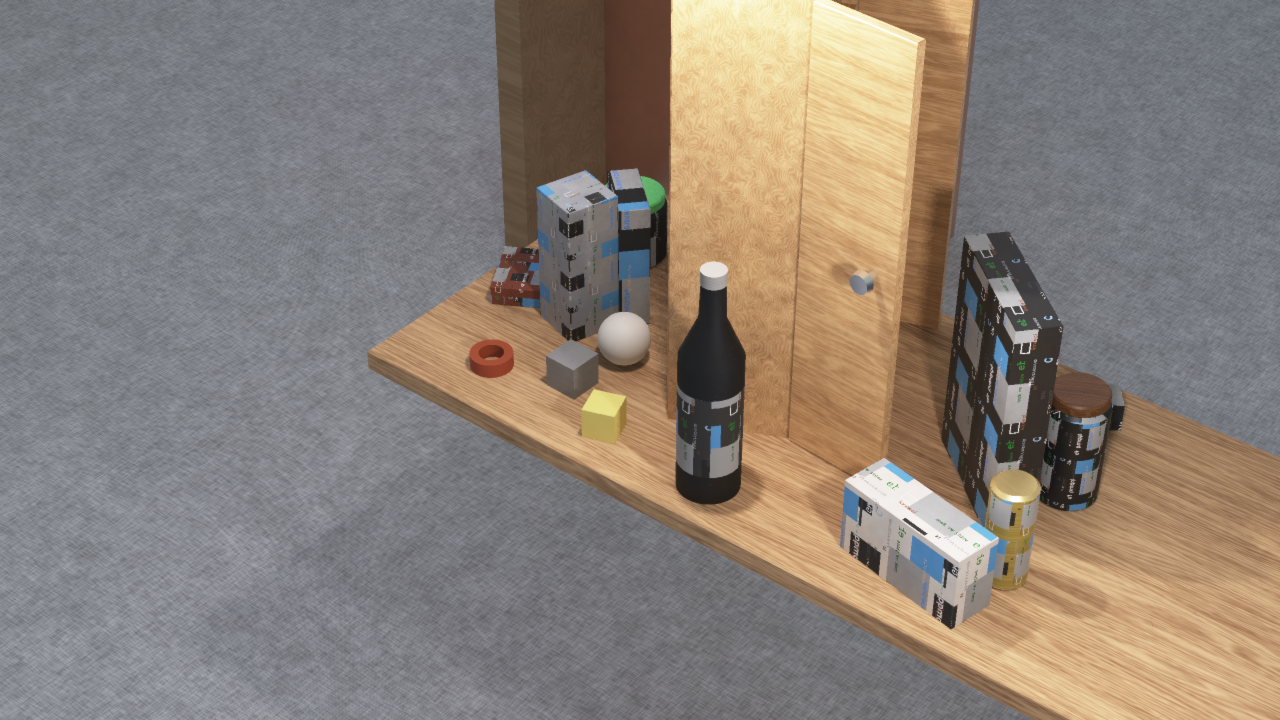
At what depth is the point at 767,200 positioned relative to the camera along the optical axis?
2.32 metres

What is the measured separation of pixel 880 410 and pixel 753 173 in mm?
306

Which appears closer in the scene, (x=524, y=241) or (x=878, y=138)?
(x=878, y=138)

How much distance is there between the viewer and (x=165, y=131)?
14.805 ft

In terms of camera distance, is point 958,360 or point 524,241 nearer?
point 958,360

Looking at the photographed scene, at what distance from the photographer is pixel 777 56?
2212 millimetres

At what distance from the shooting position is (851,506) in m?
2.31

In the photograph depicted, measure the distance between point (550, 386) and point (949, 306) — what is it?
157.9 centimetres

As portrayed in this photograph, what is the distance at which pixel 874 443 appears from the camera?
2.40 m

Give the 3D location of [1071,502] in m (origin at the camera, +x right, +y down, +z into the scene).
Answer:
(0.490, 0.162, 2.391)

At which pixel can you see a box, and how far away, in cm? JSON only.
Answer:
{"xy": [577, 254], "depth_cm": 258.9}

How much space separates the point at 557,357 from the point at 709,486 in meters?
0.28

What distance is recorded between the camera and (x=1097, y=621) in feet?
7.43

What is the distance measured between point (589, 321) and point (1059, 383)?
2.037 ft

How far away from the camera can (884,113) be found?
7.082ft

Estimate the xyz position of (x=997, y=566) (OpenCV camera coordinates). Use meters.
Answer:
(0.387, 0.224, 2.281)

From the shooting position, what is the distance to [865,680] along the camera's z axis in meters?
3.21
